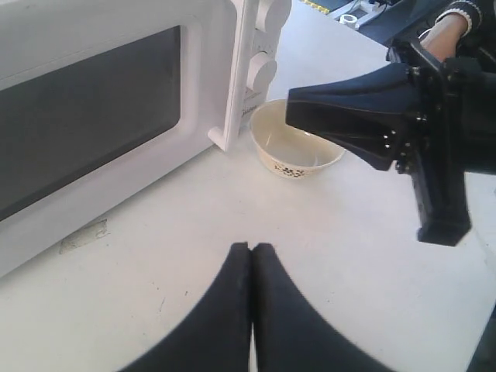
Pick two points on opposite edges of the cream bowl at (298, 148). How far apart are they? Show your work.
Physical size ≈ 11.2 cm
Opposite edges: (253, 114), (319, 171)
Size in the image = √((319 − 253)² + (171 − 114)²) = 87 px
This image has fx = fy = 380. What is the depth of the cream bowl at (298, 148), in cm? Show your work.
Depth = focal length × physical size ÷ size in the image = 380 × 11.2 ÷ 87 = 48.9 cm
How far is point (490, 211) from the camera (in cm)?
50.8
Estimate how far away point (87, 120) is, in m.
0.30
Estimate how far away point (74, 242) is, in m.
0.40
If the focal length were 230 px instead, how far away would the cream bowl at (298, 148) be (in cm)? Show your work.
Depth = focal length × physical size ÷ size in the image = 230 × 11.2 ÷ 87 = 29.6 cm
